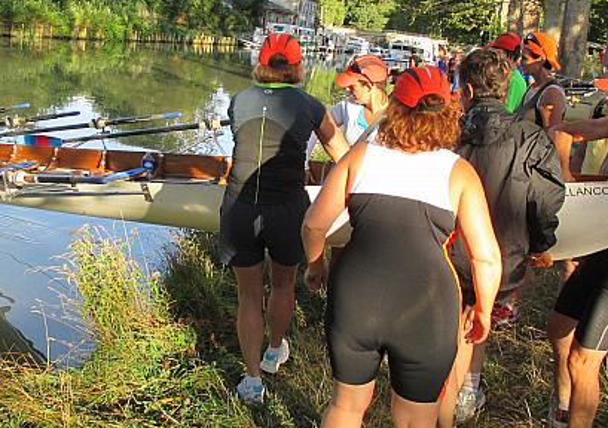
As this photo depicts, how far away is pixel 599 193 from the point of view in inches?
127

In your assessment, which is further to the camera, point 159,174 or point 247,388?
point 159,174

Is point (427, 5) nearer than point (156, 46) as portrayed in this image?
Yes

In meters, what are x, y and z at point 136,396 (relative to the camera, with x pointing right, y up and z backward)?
(-0.96, -1.04, -3.94)

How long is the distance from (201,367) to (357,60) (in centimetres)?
219

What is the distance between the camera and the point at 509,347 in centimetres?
448

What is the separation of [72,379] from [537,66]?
10.8 ft

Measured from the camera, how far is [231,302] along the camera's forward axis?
5.29m

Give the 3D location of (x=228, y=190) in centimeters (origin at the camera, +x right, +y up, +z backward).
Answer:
(-39, 12, -358)

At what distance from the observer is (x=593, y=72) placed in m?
23.3

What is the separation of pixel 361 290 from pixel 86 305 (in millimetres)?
2808

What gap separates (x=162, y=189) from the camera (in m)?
5.93

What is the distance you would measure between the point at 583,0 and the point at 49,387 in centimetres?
886

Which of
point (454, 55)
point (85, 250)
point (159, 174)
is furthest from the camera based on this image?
point (454, 55)

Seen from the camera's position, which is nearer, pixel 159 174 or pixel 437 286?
pixel 437 286

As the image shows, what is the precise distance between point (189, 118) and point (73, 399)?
13.2 m

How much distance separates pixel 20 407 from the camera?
3595 mm

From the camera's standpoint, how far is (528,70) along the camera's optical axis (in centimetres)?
433

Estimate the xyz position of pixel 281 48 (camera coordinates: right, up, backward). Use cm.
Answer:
(-11, 83, -349)

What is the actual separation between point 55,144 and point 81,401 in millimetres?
3862

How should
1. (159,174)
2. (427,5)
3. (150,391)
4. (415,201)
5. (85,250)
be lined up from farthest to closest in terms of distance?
(427,5), (159,174), (85,250), (150,391), (415,201)

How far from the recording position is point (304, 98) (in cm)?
353

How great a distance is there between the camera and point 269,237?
3527mm
